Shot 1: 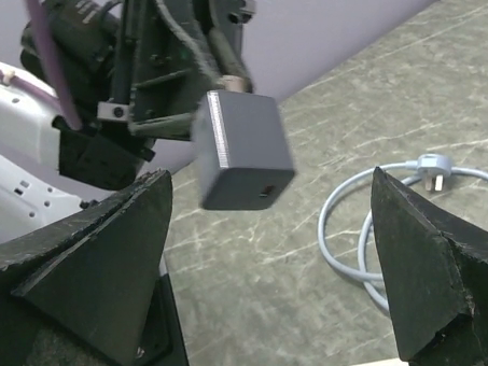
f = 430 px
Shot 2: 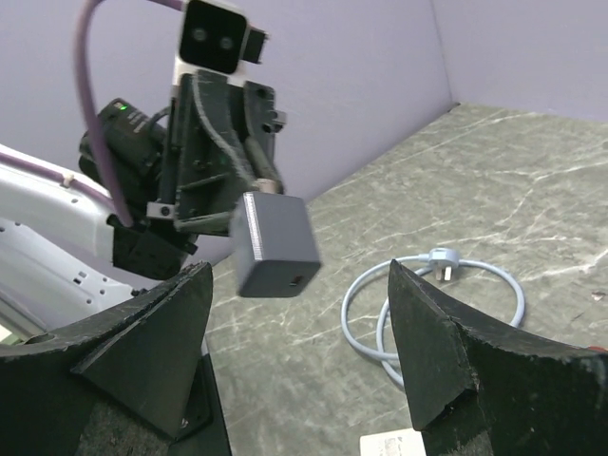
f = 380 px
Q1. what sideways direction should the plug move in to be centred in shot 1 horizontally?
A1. left

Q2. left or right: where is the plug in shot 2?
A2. right

